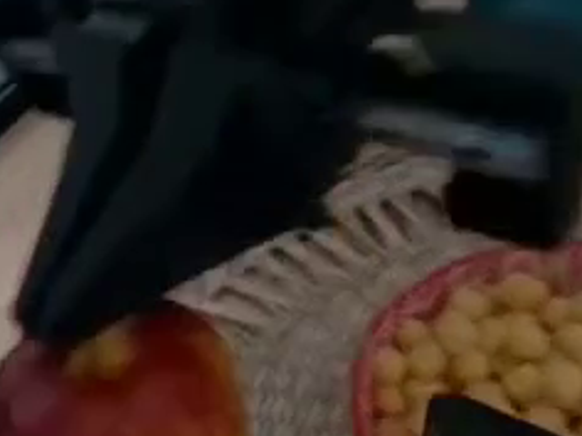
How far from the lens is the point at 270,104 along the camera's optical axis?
186 mm

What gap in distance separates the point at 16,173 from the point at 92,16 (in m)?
0.282

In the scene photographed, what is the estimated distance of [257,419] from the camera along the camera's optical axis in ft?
0.996

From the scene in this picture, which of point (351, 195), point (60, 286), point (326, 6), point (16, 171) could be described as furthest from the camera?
point (16, 171)

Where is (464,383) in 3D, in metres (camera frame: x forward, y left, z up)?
(0.244, -0.050, -0.049)

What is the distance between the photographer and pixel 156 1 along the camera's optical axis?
204 millimetres

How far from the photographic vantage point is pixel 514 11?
1.627 ft

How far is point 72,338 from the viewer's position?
174 millimetres

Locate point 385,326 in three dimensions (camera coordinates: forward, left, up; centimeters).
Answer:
(25.7, -2.9, -3.4)

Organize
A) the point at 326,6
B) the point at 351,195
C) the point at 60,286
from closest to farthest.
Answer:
the point at 60,286
the point at 326,6
the point at 351,195

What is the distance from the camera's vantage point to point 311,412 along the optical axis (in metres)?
0.304

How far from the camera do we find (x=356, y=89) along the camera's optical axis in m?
0.191

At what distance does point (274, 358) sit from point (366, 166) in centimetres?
12.8

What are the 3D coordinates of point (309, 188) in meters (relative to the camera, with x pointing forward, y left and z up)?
(0.207, -0.004, 0.007)

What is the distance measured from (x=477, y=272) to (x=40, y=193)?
0.269 metres

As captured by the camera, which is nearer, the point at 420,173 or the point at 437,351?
the point at 437,351

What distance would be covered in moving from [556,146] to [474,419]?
93mm

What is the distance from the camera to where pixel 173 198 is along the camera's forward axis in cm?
18.0

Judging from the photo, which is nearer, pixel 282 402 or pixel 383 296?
pixel 282 402

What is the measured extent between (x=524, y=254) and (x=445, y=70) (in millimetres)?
110

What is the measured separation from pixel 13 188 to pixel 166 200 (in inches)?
12.04

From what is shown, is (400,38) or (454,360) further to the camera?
(454,360)

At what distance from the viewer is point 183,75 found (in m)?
0.195
